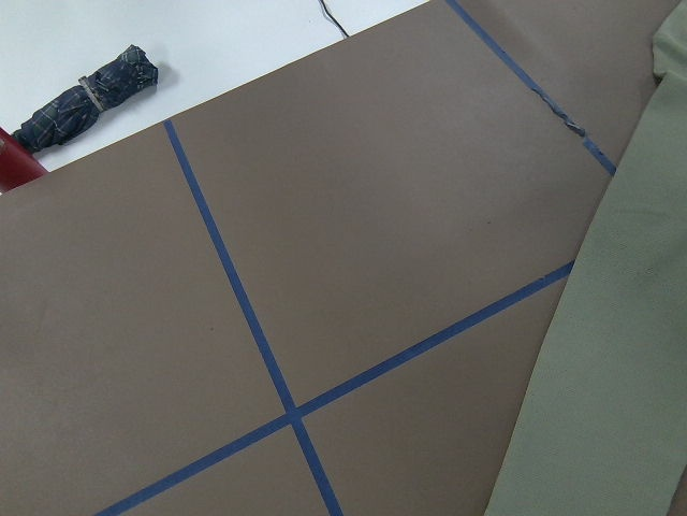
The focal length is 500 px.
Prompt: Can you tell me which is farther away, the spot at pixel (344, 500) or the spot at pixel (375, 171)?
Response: The spot at pixel (375, 171)

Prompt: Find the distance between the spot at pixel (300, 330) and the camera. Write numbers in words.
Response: Forty-eight centimetres

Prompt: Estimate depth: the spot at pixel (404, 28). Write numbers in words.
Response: Sixty-four centimetres

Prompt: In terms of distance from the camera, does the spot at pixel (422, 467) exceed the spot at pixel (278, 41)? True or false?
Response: False

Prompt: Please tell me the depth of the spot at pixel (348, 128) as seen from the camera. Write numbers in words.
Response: Fifty-eight centimetres

